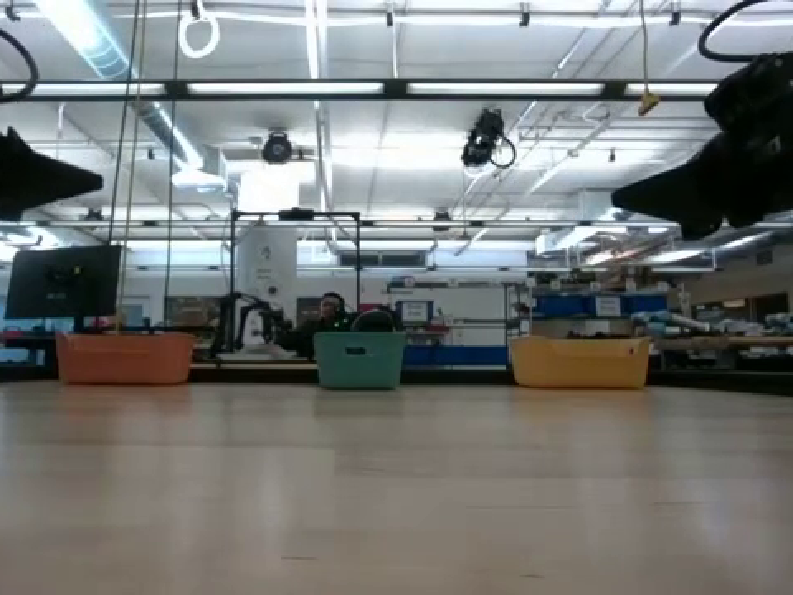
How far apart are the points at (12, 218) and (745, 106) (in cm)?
62.5
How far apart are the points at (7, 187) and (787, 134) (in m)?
0.534
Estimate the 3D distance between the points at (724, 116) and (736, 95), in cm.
2.8
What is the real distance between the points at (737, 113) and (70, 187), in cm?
53.7
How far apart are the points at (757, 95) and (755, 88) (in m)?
0.005
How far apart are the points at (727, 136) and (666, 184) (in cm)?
4.7
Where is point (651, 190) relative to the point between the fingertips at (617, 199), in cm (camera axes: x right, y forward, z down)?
1.8, -1.6, -0.3
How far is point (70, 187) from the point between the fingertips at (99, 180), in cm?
2.7
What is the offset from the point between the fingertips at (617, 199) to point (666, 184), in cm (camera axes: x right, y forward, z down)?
2.6, -2.1, -0.7
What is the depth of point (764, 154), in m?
0.359
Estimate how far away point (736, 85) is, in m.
0.394
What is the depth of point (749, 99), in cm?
39.1
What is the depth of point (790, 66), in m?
0.369
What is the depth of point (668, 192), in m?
0.406
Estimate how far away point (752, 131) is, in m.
0.407
